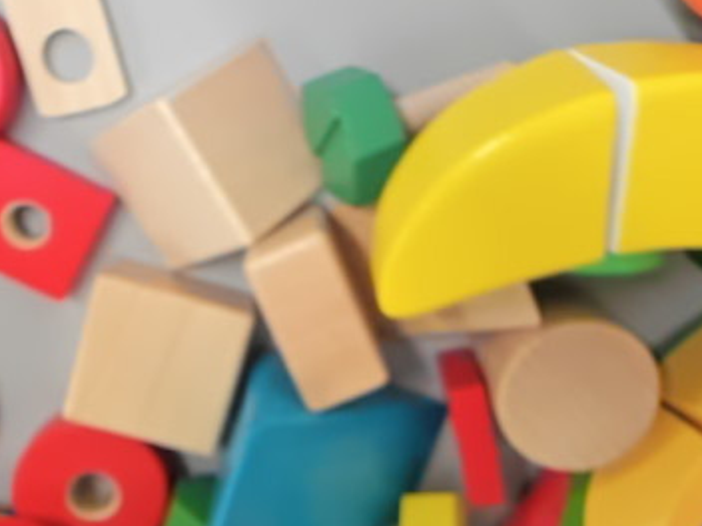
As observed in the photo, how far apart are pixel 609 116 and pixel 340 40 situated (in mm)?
98

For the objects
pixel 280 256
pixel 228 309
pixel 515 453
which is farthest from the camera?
pixel 515 453

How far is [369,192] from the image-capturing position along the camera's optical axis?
0.264 metres

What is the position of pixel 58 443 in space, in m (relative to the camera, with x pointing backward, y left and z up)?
(-0.293, 0.086, -0.053)

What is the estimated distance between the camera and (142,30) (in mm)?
280

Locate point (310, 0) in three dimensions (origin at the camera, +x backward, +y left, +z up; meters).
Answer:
(-0.281, 0.011, 0.072)

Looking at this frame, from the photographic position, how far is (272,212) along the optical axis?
0.900ft

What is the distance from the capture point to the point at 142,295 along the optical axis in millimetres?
277

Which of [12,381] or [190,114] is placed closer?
[190,114]

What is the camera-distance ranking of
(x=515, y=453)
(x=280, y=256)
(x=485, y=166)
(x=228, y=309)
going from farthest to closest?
(x=515, y=453)
(x=228, y=309)
(x=280, y=256)
(x=485, y=166)

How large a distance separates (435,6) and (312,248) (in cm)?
8.0

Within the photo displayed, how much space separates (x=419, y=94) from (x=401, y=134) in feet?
0.076

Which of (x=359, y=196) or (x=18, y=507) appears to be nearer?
(x=359, y=196)

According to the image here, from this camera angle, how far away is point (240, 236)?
0.878ft

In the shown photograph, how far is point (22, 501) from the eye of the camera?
0.968 ft

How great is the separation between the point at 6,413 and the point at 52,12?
11.9 cm

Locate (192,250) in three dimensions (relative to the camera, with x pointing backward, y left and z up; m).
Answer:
(-0.284, 0.045, 0.004)

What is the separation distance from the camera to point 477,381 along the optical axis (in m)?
0.276

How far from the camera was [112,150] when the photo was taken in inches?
10.97

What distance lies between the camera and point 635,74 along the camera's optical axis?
21.5cm

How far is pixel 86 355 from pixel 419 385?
0.330ft

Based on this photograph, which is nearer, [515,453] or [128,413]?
[128,413]

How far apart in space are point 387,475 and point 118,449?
80 millimetres
